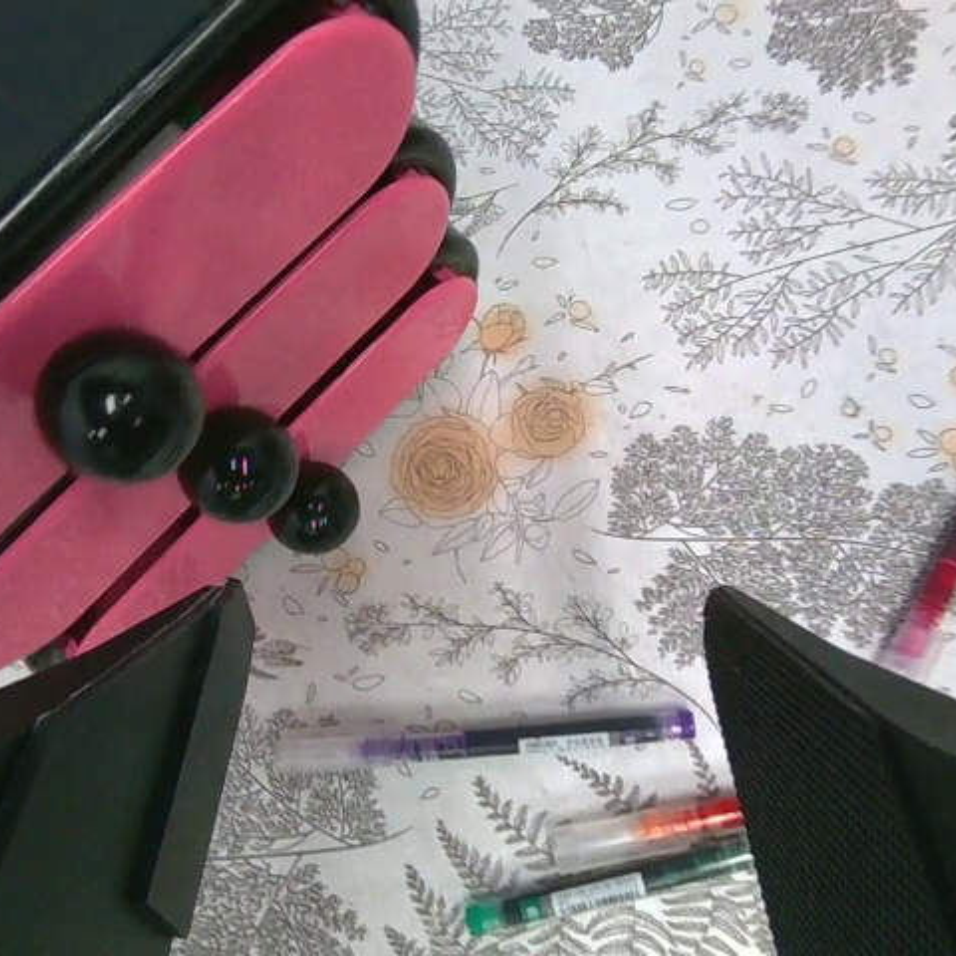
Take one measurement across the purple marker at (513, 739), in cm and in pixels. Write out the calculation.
True span ≈ 14.0 cm
Edges: (279, 756), (694, 726)
Span in pixels = √((694 − 279)² + (756 − 726)²) = 416 px
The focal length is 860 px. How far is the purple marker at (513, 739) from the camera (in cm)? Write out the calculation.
Depth = focal length × true span / span in pixels = 860 × 14.0 / 416 = 28.9 cm
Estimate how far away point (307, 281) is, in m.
0.206
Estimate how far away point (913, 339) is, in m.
0.303
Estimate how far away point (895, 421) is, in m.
0.299
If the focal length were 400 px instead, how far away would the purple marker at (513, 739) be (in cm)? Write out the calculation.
Depth = focal length × true span / span in pixels = 400 × 14.0 / 416 = 13.5 cm
